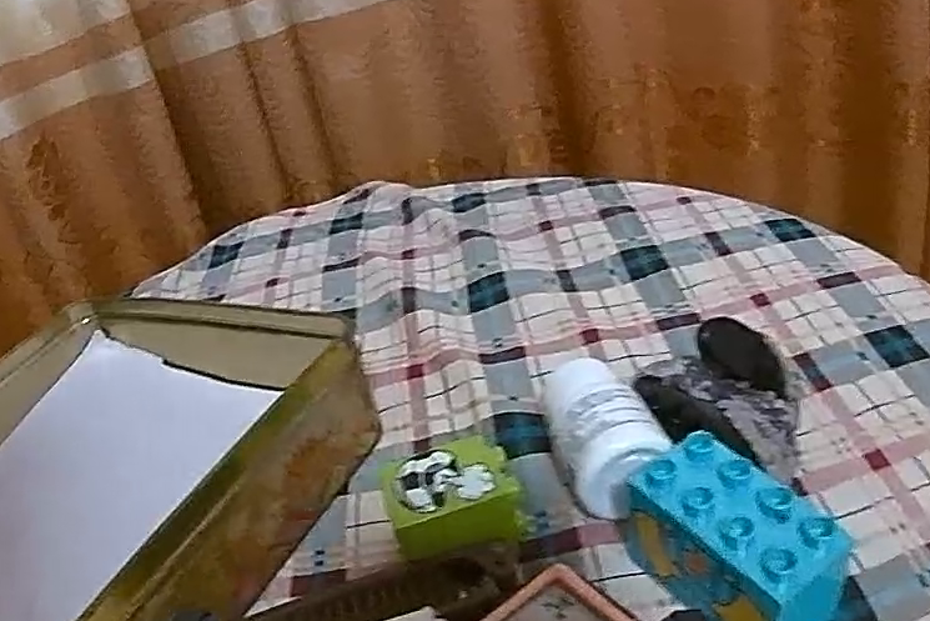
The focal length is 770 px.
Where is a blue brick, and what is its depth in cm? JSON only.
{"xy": [740, 547], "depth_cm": 18.9}
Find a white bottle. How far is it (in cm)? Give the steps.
Pixel: (597, 429)
Edges: (556, 457), (649, 411)
Size in the image = √((649 - 556)² + (457 - 411)²) = 104 px
Actual size ≈ 3.4 cm
Distance = focal length · actual size / size in the image = 770 · 3.4 / 104 = 25.2 cm
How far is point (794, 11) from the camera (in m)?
0.636
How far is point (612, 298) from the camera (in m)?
0.359
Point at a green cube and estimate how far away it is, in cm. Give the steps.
Pixel: (450, 494)
Edges: (385, 507), (519, 486)
Size in the image = √((519 - 385)² + (507 - 486)²) = 136 px
Actual size ≈ 4.3 cm
Distance = focal length · actual size / size in the image = 770 · 4.3 / 136 = 24.3 cm
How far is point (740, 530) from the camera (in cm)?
19.3
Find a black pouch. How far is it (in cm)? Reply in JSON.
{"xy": [728, 385], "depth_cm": 25.6}
